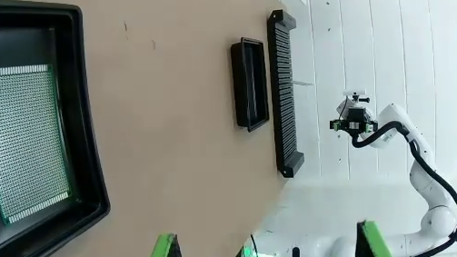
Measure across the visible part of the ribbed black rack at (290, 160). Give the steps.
True size ≈ 47.7 cm
Edges: (280, 10), (290, 177)
Size in the image = √((290 − 280)² + (177 − 10)²) = 167 px
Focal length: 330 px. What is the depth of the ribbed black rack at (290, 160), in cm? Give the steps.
Depth = focal length × true size / size in the image = 330 × 47.7 / 167 = 94.3 cm
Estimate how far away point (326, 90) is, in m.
2.052
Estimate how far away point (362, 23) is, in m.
1.919
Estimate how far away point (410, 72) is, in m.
1.902
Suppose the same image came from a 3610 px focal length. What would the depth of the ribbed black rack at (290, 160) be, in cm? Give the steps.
Depth = focal length × true size / size in the image = 3610 × 47.7 / 167 = 1031.1 cm
